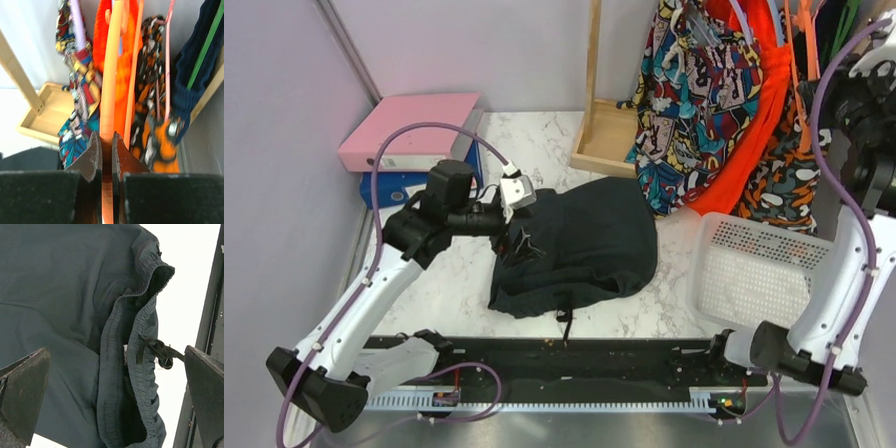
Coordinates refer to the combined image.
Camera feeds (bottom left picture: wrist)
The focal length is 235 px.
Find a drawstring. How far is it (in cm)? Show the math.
Pixel: (160, 353)
Edge pixels: (159, 364), (163, 343)
Apparent size = sqrt((163 - 159)^2 + (364 - 343)^2) = 21 px
Physical size ≈ 3.6 cm
Distance from the camera = focal length * physical size / apparent size = 235 * 3.6 / 21 = 40.3 cm
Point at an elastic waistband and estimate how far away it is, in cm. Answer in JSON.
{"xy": [130, 359], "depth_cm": 36.0}
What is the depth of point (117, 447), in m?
0.314
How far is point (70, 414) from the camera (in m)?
0.334
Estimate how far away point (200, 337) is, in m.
0.420
